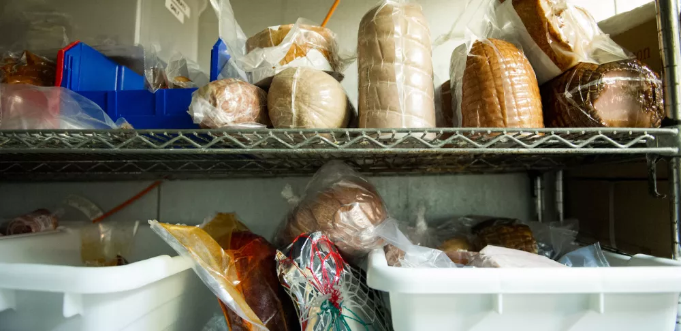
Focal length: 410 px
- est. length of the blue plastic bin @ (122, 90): 28.1 cm
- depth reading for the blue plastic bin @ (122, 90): 75.8 cm
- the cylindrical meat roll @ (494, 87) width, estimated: 15.2 cm
